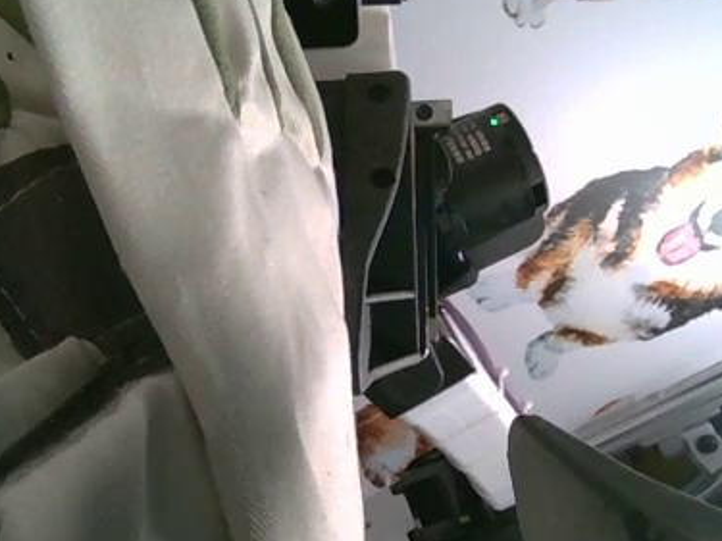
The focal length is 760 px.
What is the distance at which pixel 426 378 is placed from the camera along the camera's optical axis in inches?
16.13

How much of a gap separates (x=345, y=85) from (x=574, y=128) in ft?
1.915

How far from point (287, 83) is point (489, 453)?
1.292 feet

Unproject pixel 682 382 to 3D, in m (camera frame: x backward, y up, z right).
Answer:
(-0.921, -0.135, 0.385)

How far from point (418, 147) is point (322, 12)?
0.196 ft

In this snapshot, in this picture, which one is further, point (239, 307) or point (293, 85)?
point (293, 85)

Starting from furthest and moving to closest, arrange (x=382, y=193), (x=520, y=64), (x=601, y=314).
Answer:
1. (x=601, y=314)
2. (x=520, y=64)
3. (x=382, y=193)

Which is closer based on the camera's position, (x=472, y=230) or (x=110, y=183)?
(x=110, y=183)

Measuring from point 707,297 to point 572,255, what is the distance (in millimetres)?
175

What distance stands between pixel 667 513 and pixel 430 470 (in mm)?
520

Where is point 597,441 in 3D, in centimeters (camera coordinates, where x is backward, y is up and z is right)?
(-90.7, -20.6, 28.2)

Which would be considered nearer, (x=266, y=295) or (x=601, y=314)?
(x=266, y=295)

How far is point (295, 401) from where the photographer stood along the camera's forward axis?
0.125 metres

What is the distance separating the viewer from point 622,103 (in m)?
0.798

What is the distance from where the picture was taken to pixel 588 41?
772 mm

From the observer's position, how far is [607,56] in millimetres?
780

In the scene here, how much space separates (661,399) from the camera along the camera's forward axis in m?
0.920

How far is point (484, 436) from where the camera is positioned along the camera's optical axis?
498 millimetres

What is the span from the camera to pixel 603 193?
2.721 ft

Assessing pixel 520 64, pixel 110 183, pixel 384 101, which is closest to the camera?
pixel 110 183

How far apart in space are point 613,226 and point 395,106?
2.089 feet

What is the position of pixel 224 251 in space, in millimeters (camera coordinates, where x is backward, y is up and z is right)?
(-113, 3, -21)

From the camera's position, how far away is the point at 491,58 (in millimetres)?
765
